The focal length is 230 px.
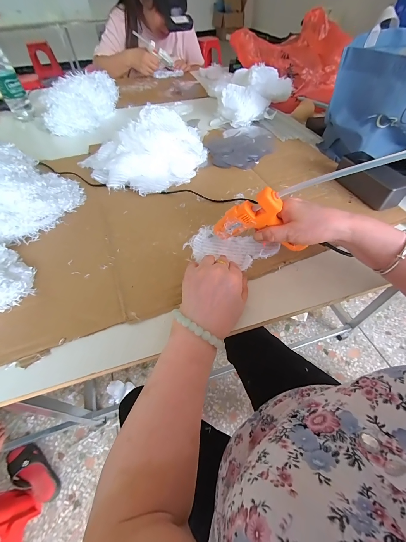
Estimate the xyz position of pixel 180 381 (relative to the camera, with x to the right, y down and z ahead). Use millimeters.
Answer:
(-23, 114, 240)

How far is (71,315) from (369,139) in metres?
0.655

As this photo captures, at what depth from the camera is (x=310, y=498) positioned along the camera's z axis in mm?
141

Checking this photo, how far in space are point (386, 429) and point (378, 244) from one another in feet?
0.670

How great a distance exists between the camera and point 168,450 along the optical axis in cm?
20.9

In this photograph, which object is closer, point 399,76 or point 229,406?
point 399,76

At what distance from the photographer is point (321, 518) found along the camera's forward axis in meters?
0.130

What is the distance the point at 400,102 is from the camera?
0.421m

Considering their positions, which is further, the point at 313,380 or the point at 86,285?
the point at 313,380

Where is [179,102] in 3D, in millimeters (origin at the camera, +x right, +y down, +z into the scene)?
(-87, -617, 852)

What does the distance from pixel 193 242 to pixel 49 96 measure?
25.60 inches

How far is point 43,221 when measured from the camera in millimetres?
426

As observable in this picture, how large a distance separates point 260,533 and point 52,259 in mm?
423

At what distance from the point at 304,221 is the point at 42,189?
0.460 metres

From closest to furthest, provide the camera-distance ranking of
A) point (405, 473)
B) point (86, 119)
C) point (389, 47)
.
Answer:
point (405, 473) → point (389, 47) → point (86, 119)

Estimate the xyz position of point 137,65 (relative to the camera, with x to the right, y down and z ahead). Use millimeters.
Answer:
(-290, -907, 1028)

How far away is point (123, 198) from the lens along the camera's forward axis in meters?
0.485

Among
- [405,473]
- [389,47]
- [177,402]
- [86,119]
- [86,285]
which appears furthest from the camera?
[86,119]

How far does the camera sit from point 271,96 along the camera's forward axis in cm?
70.4

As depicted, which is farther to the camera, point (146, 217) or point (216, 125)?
point (216, 125)

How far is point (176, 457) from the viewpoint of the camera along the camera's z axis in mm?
209

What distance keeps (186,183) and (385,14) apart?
49.3 centimetres

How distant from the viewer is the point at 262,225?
13.21 inches
